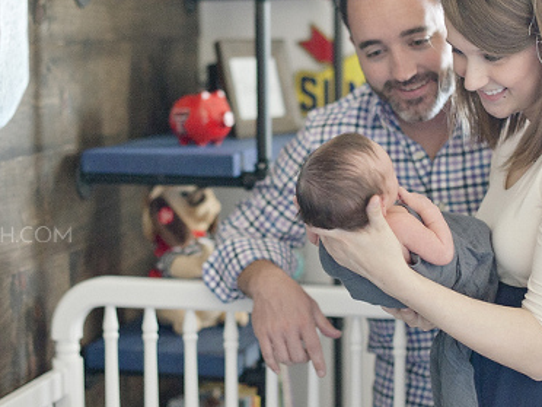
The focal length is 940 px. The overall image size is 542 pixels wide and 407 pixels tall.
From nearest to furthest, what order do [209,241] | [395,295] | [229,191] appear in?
[395,295], [209,241], [229,191]

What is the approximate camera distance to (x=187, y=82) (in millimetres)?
2323

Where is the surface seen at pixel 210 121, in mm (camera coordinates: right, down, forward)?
(-121, -163, 1871)

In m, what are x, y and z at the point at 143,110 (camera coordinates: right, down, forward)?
(-0.28, -0.21, 2.09)

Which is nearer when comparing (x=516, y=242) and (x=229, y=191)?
(x=516, y=242)

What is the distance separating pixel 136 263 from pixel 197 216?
0.60 ft

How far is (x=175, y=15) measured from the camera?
88.4 inches

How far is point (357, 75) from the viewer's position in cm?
238

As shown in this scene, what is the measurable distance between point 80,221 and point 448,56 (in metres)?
0.77

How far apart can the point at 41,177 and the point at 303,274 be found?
0.89 metres

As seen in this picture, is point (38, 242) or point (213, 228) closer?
point (38, 242)

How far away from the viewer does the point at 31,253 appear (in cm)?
164

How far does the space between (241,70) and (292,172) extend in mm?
597

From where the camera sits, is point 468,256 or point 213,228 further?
point 213,228

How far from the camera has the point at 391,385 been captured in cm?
164

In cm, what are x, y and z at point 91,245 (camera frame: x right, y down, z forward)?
(-36, 8, 187)

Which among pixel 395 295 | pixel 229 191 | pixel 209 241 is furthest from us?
pixel 229 191

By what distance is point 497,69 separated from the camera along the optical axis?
1.08 meters

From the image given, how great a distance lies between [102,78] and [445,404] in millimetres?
1002

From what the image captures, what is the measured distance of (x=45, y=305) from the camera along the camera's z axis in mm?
1706

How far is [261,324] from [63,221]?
53 centimetres

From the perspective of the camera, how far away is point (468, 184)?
1527 millimetres

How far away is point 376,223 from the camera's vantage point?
1093 mm
